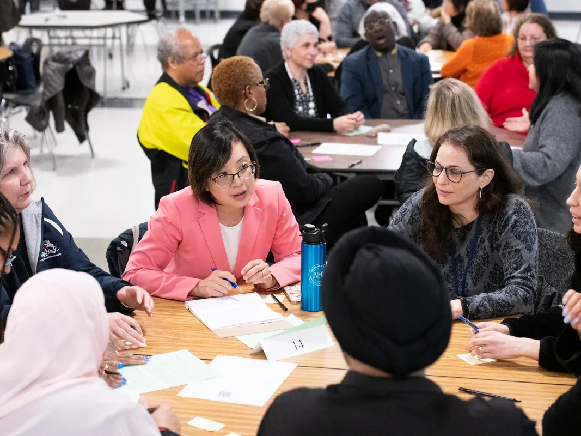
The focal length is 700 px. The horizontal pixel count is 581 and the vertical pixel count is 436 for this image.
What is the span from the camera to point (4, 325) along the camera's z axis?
205 cm

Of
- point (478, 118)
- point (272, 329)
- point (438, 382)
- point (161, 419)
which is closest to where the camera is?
point (161, 419)

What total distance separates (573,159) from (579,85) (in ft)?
1.28

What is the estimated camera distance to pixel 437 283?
1144 mm

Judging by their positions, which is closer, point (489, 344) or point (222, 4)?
point (489, 344)

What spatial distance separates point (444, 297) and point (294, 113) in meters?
3.99

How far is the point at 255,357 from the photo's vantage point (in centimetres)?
207

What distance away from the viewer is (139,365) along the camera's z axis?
2027 mm

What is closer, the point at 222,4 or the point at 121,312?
the point at 121,312

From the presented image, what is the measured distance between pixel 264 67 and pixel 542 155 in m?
3.05

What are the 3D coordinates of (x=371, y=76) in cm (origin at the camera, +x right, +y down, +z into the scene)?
(63, -110, 547)

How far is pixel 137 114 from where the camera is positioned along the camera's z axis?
28.7 feet

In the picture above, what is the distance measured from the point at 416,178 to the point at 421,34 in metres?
5.59

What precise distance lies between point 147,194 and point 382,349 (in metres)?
5.27

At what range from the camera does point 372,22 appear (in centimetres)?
529

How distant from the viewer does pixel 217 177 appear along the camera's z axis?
2.60 meters

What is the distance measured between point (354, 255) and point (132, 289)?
1.36 meters

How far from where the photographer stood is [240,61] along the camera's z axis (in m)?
4.06

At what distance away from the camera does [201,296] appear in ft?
8.25

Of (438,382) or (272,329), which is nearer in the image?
(438,382)

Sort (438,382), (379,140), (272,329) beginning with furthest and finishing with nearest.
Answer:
(379,140) → (272,329) → (438,382)

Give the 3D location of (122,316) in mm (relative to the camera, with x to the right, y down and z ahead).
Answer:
(-530, 311, 2215)

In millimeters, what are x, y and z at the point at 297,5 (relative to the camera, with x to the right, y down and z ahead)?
(69, -2241, 7406)
